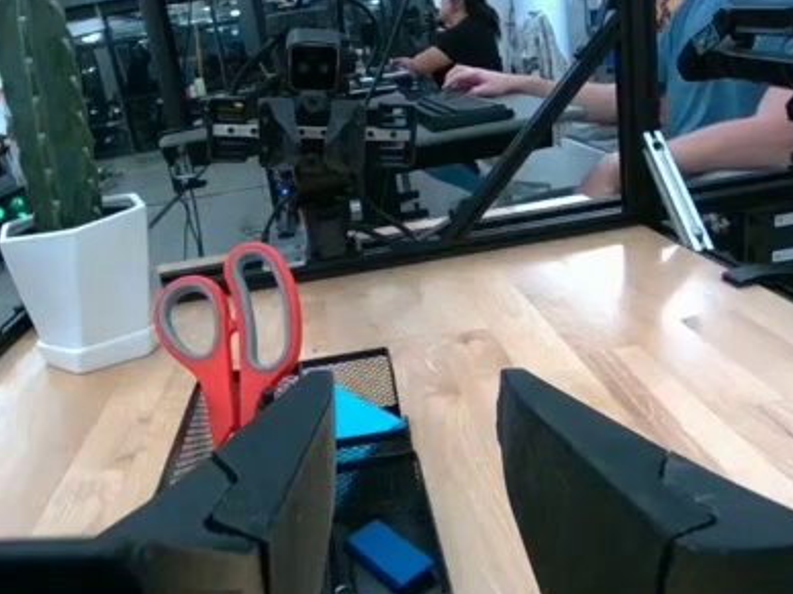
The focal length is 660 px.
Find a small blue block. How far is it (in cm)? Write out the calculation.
Pixel: (391, 556)
Edges: (374, 577), (406, 539)
Size in pixels = sqrt((406 - 374)^2 + (577 - 539)^2) = 50 px
Actual size ≈ 2.5 cm
Distance = focal length * actual size / size in pixels = 660 * 2.5 / 50 = 33.0 cm
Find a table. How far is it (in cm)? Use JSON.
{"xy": [589, 352], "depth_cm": 51.7}
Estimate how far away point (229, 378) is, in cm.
33.0
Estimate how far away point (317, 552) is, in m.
0.086
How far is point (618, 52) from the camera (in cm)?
74.9
